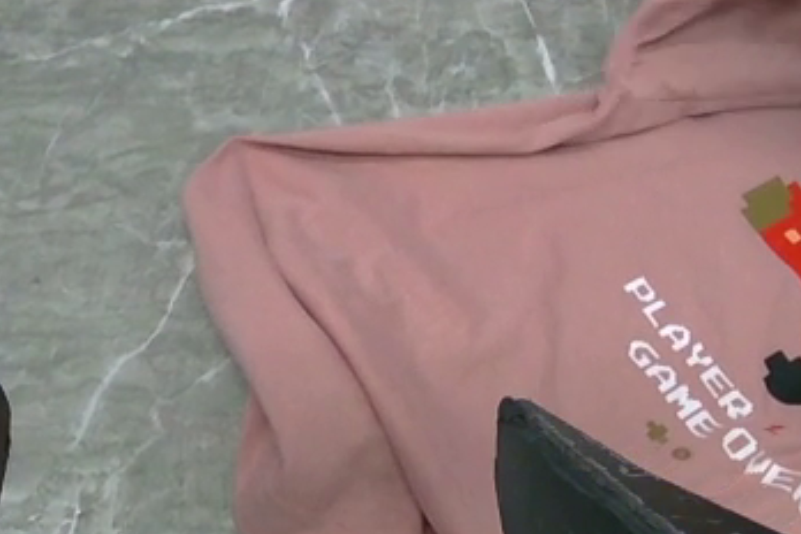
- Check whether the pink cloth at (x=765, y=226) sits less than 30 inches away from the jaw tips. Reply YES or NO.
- YES
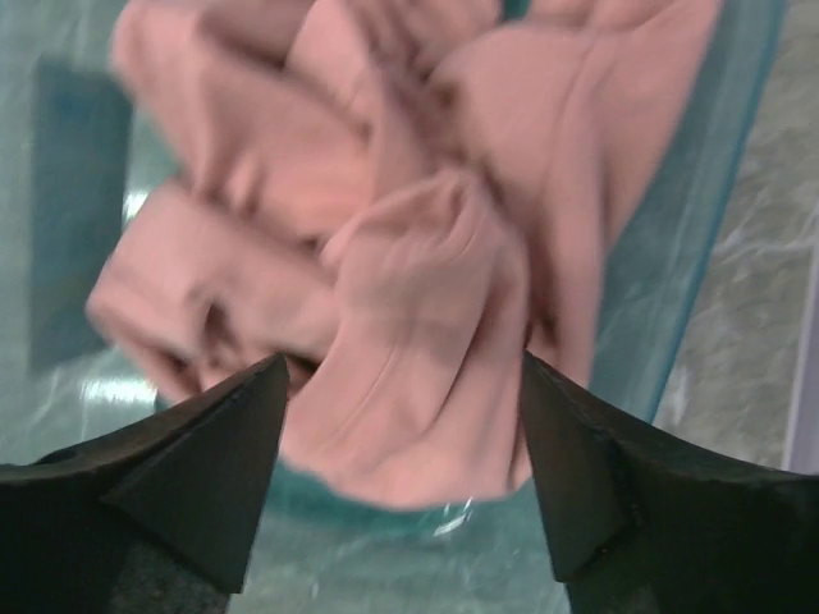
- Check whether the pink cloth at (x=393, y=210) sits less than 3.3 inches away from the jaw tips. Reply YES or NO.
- YES
